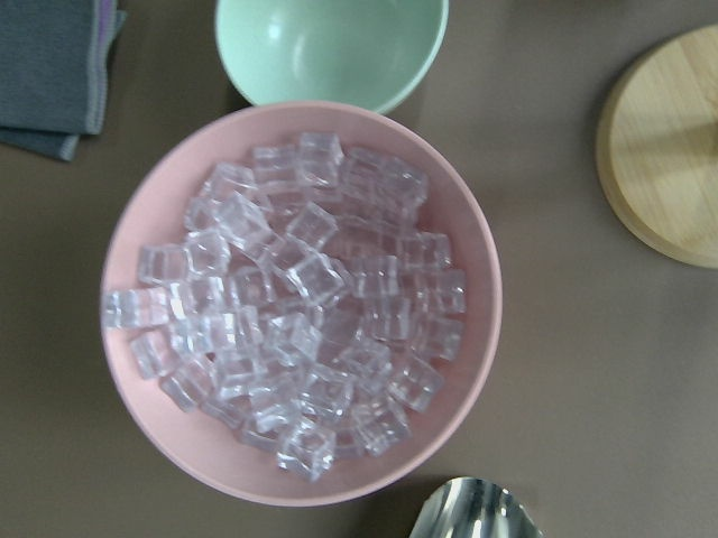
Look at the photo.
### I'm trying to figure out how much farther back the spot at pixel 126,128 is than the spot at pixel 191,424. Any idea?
Approx. 10.0 cm.

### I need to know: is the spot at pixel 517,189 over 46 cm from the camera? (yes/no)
No.

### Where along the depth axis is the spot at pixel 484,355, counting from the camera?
Approx. 25.4 cm.

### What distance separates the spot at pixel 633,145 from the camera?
Approx. 31.2 cm.

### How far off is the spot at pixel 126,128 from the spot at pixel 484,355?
Approx. 29.2 cm.

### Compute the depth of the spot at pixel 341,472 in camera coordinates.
Approx. 26.8 cm.

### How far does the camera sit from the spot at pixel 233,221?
Approx. 28.6 cm.

